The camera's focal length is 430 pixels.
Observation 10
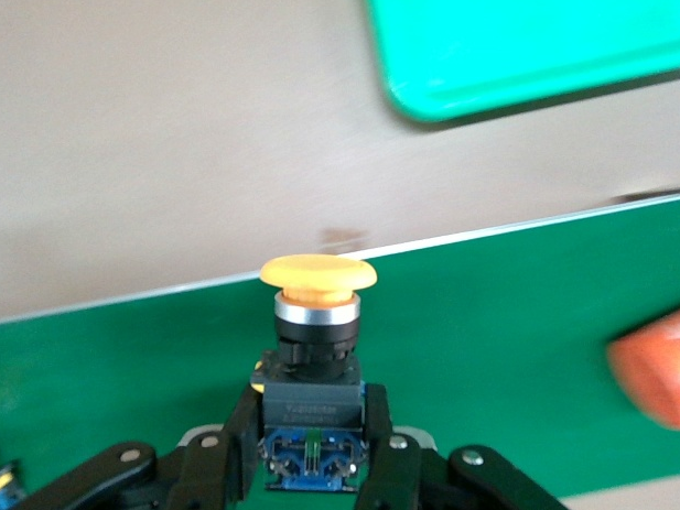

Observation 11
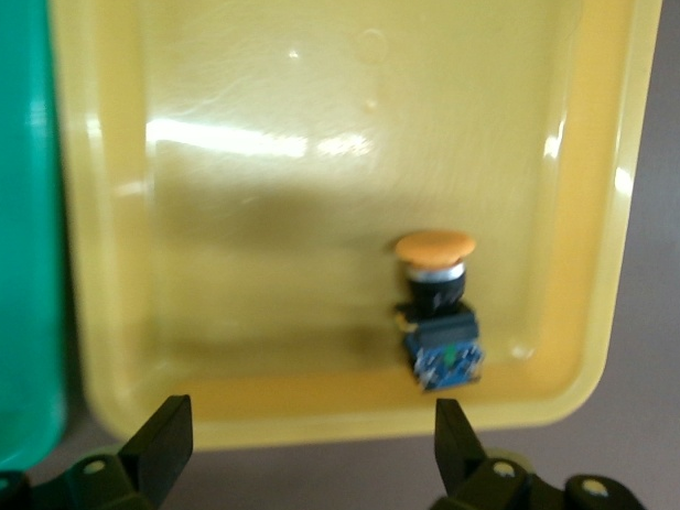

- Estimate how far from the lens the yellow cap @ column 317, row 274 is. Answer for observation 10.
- Roughly 139 millimetres
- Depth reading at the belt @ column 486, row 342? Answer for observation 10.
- Roughly 219 millimetres
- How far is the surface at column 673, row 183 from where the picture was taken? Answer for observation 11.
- Roughly 252 millimetres
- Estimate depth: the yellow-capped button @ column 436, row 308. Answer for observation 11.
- Roughly 215 millimetres
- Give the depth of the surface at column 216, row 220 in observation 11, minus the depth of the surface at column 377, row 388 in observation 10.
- 64 millimetres
